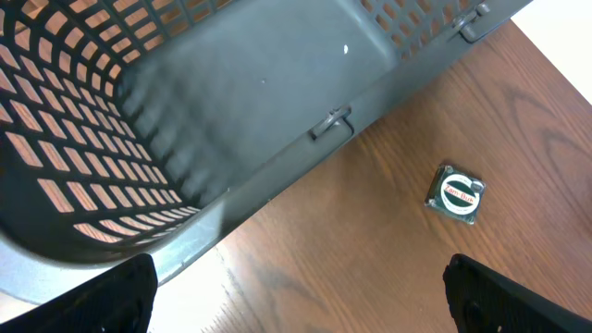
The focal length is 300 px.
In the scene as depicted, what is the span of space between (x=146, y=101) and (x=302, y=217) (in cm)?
26.4

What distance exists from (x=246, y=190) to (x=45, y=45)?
0.903 feet

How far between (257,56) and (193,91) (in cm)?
10.2

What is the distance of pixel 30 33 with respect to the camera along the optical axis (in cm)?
25.3

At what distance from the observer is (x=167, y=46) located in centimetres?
41.1

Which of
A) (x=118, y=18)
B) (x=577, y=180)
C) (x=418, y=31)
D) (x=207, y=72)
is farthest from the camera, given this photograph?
(x=577, y=180)

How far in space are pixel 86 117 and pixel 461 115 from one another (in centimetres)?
49.0

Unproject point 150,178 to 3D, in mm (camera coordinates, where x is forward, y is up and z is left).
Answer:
(346, -13, 171)

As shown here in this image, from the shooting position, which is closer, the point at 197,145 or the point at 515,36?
the point at 197,145

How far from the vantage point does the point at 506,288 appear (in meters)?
0.070

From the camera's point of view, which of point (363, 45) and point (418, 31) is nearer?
point (418, 31)

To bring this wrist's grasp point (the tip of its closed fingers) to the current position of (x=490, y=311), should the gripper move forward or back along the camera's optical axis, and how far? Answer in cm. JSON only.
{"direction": "back", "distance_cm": 2.1}

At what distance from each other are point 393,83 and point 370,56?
314 mm

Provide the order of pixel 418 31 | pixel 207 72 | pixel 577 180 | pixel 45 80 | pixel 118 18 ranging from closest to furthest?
pixel 45 80, pixel 118 18, pixel 418 31, pixel 207 72, pixel 577 180

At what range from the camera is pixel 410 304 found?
1.333ft

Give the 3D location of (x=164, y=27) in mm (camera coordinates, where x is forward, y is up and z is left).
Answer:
(389, 183, 175)

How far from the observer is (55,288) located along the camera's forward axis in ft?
0.404

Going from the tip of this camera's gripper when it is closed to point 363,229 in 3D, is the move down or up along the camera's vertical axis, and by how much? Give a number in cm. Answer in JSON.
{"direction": "down", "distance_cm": 5.3}

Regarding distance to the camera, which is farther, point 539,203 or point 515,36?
point 515,36

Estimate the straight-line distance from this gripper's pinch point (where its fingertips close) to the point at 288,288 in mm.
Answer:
328

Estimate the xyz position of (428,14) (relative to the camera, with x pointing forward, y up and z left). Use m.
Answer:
(0.355, 0.183, -0.156)

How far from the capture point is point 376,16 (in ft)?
1.435

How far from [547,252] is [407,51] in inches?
14.04

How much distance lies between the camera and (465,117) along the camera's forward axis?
0.459 metres

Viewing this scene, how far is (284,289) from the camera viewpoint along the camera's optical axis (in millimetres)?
397

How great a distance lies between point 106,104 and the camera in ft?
1.208

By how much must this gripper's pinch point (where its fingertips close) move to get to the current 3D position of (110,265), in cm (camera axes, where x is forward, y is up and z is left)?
(3.3, -0.8, 8.0)
